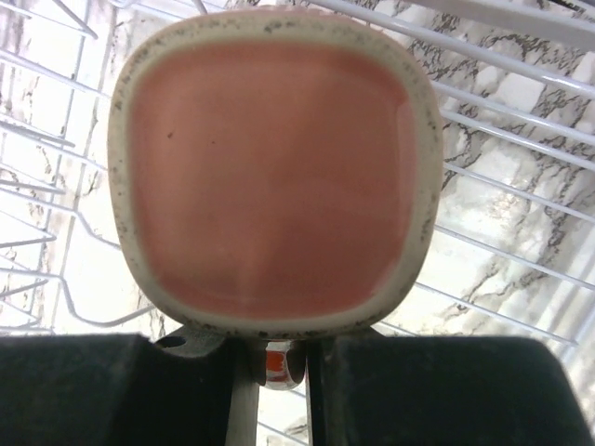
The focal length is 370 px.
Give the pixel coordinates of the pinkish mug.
269,177

